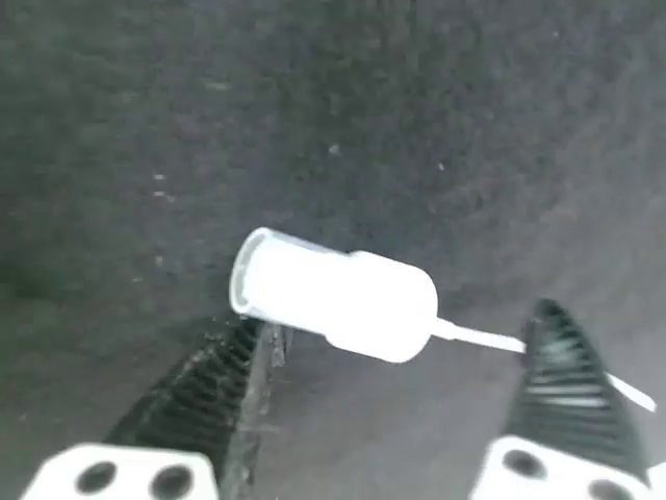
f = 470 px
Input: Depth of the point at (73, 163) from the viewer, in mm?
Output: Roughly 85 millimetres from the viewpoint.
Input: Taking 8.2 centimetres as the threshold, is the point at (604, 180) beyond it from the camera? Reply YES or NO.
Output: YES.
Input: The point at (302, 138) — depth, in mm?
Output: Approximately 97 millimetres.
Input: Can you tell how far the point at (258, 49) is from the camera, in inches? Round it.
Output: It's about 3 inches away.
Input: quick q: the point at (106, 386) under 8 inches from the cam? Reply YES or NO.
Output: YES.
